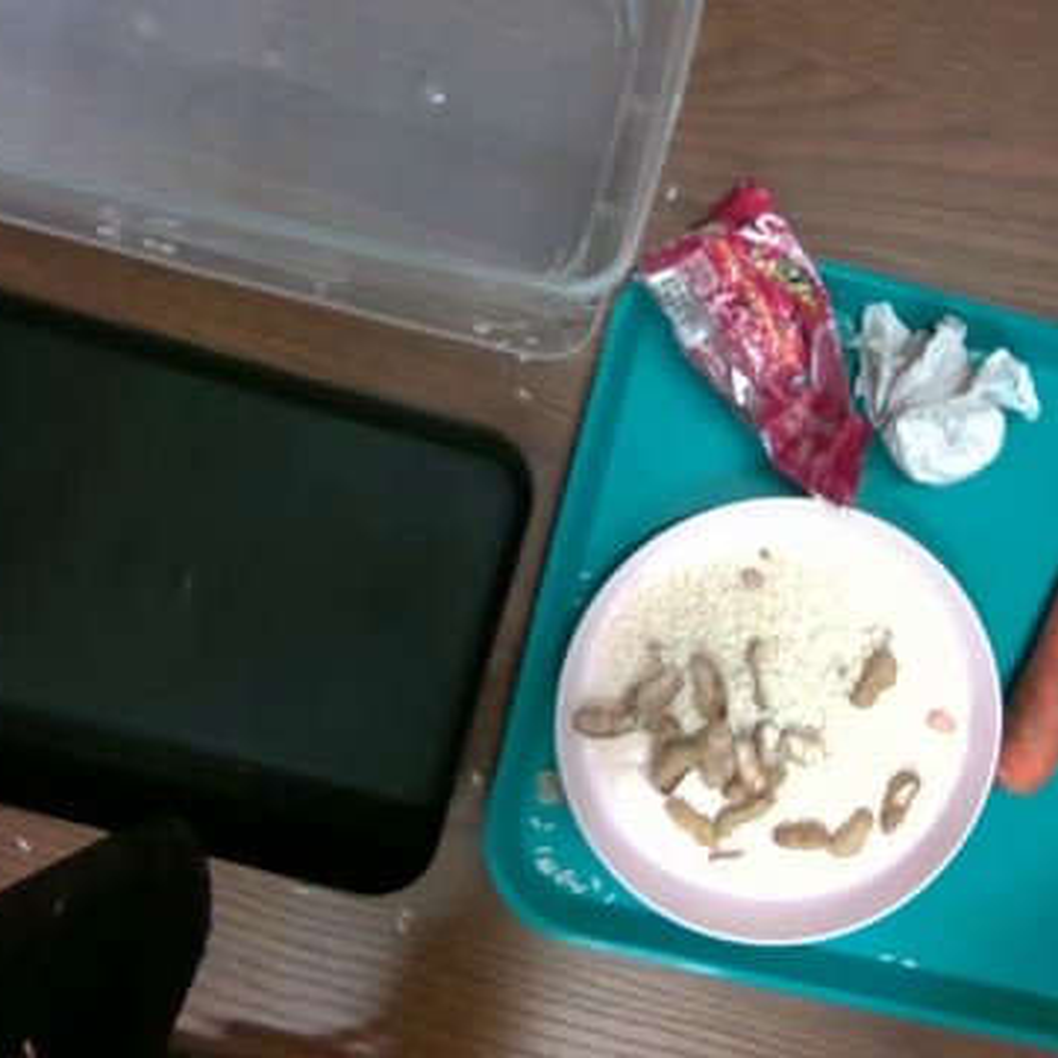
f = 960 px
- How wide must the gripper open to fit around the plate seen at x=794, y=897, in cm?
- 18.3 cm
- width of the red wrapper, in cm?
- About 5.5 cm.
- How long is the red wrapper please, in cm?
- 12.1 cm end to end.
